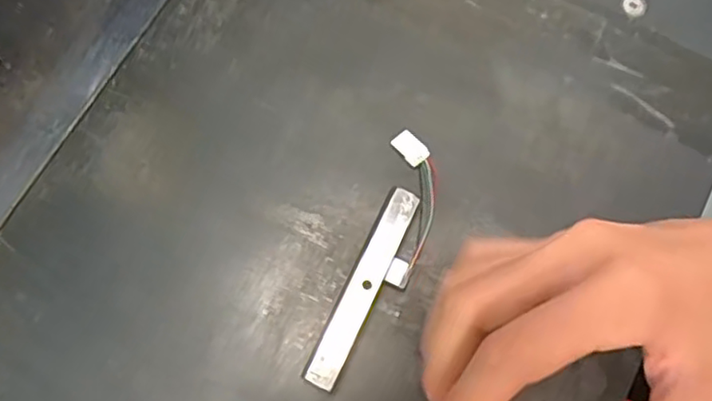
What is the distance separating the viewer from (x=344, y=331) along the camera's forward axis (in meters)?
0.282

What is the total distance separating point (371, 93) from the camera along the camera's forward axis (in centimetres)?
32.8

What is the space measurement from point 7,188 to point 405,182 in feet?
0.643

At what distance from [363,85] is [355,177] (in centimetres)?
5.0

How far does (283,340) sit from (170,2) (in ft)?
0.629

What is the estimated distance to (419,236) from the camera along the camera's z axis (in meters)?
0.309

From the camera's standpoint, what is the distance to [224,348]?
29.1cm

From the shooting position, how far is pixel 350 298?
0.285 m

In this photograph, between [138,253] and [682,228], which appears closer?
[682,228]

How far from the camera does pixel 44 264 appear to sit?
302mm

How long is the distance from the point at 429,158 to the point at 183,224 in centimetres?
12.6

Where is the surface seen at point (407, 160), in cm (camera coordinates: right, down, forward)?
(2.6, -2.0, 31.9)

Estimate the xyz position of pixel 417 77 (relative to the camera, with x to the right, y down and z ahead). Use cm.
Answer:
(3.2, -6.4, 33.0)

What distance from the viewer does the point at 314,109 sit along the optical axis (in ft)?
1.069

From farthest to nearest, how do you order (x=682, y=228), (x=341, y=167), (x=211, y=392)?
(x=341, y=167)
(x=211, y=392)
(x=682, y=228)

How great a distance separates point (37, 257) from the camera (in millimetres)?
303

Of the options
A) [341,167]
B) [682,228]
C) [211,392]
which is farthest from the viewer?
[341,167]

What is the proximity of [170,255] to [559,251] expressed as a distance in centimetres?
18.1

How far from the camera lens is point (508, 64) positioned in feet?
1.095

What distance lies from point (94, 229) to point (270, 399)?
11.8 cm

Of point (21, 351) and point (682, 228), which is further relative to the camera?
point (21, 351)

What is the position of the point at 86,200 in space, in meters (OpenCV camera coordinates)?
(-0.133, 0.000, 0.312)

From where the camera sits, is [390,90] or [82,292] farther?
[390,90]
